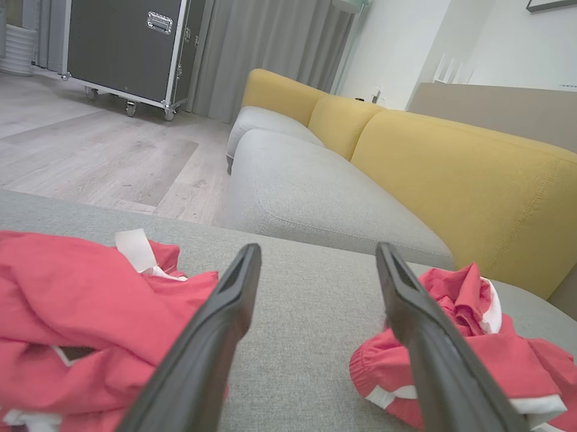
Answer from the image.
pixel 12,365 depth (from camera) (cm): 12.7
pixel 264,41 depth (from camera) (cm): 316.3
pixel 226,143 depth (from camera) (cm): 249.9
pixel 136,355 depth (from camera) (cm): 14.3
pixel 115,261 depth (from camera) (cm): 19.6
